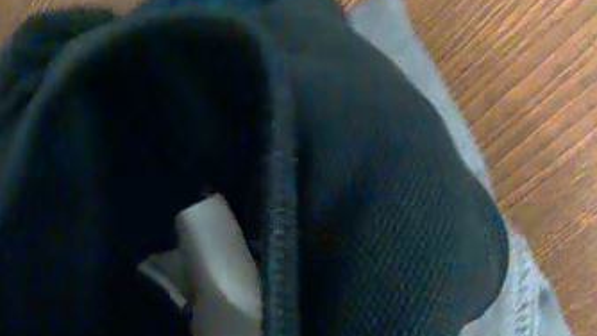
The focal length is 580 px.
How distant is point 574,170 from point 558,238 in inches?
1.09

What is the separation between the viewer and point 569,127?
0.216 meters

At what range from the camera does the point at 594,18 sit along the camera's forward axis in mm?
207

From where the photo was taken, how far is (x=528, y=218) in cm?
22.6

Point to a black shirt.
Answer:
[360, 174]

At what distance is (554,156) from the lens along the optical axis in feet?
0.718

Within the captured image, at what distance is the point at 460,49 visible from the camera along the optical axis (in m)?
0.226

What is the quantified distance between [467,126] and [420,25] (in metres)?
0.044

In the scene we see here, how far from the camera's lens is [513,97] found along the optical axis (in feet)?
0.725

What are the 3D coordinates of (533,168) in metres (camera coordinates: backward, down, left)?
(-0.222, 0.000, -0.093)

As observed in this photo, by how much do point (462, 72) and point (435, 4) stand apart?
0.029 meters

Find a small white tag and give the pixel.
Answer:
[217,281]

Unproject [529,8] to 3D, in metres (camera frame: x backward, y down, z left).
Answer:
(-0.214, -0.061, -0.089)

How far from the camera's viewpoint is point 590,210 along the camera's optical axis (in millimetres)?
217

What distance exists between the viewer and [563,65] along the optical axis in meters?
0.213
